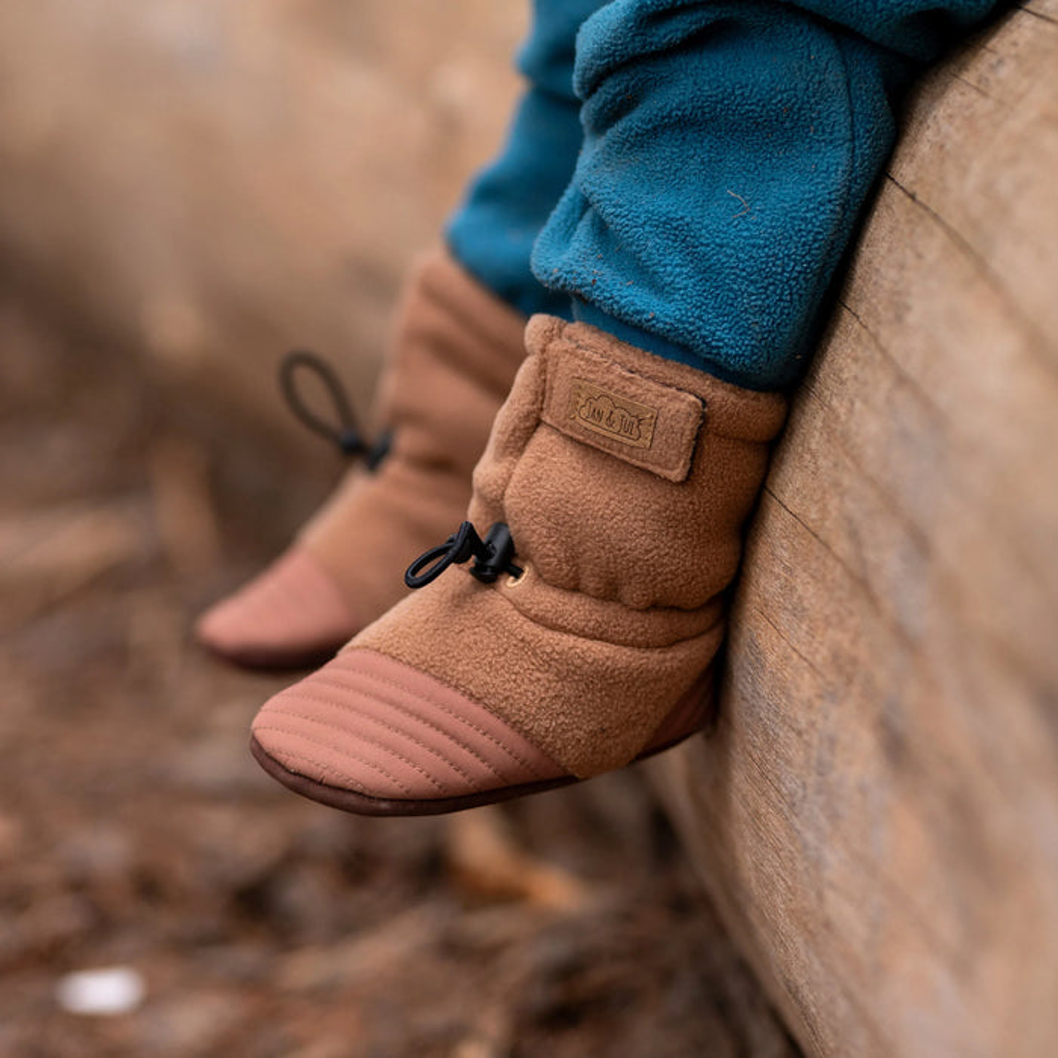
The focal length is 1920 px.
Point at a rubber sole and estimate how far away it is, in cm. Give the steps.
Location: (413, 806)
Edges: (271, 776), (694, 733)
Size in the image = √((694 − 271)² + (776 − 733)²) = 425 px
Real size ≈ 11.9 cm
Distance = focal length × real size / size in the image = 1920 × 11.9 / 425 = 53.8 cm
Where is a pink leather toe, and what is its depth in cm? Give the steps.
Location: (393, 733)
Edges: (260, 712), (563, 770)
Size in the image = √((563 − 260)² + (770 − 712)²) = 309 px
Real size ≈ 8.7 cm
Distance = focal length × real size / size in the image = 1920 × 8.7 / 309 = 54.1 cm
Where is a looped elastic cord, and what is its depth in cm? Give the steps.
Location: (463, 552)
Edges: (405, 572), (513, 546)
Size in the image = √((513 − 405)² + (572 − 546)²) = 111 px
Real size ≈ 3.2 cm
Distance = focal length × real size / size in the image = 1920 × 3.2 / 111 = 55.4 cm
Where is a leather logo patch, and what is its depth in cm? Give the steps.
Location: (612, 414)
Edges: (570, 395), (653, 436)
Size in the image = √((653 − 570)² + (436 − 395)²) = 93 px
Real size ≈ 2.6 cm
Distance = focal length × real size / size in the image = 1920 × 2.6 / 93 = 53.7 cm
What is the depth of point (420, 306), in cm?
70.0
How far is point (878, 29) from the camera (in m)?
0.511
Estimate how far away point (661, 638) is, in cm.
55.3
